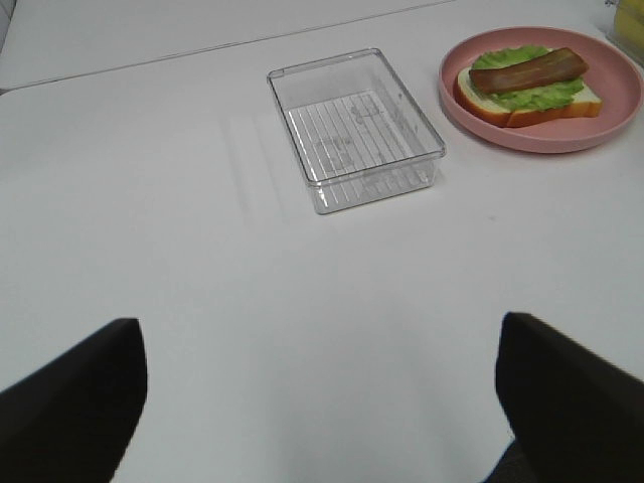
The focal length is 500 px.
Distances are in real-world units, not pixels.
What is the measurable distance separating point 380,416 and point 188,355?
6.03 inches

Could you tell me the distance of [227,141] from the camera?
555 millimetres

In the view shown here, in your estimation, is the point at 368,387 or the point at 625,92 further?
the point at 625,92

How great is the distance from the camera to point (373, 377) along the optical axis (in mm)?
366

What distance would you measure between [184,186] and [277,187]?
0.316 ft

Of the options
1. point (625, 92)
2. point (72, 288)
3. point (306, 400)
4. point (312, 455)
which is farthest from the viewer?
point (625, 92)

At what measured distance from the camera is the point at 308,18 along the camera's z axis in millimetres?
721

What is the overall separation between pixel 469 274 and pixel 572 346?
1.084ft

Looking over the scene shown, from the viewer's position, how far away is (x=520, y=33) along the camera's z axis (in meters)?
0.610

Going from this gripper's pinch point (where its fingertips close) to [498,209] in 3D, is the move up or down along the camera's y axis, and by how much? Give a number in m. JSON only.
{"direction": "up", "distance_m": 0.041}

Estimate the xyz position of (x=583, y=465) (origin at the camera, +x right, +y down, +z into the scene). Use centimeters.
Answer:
(4.6, 4.3, 8.8)

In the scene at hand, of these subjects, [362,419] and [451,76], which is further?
[451,76]

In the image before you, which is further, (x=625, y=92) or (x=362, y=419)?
(x=625, y=92)

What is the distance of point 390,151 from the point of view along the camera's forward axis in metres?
0.527

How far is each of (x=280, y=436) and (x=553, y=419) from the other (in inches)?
11.00

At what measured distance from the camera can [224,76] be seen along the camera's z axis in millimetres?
639

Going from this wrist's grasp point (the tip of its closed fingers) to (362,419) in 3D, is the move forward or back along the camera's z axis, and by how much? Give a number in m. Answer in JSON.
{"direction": "forward", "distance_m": 0.227}

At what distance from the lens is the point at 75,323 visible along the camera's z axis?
1.356 feet

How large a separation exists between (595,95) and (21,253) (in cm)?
59.4

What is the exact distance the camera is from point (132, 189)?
0.514 metres

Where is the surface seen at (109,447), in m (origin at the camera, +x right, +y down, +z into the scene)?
(-0.043, 0.046, 0.102)

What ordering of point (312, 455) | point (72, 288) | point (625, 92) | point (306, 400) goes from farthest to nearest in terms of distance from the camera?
point (625, 92), point (72, 288), point (306, 400), point (312, 455)

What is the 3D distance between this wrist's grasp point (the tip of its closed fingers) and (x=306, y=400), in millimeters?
257

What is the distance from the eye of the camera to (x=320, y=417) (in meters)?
0.350

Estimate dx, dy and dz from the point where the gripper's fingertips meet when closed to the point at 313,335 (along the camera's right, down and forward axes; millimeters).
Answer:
(-5, 60, 271)

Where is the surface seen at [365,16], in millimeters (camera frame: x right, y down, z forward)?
(65, -291, 716)

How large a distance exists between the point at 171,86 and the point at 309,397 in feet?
1.455
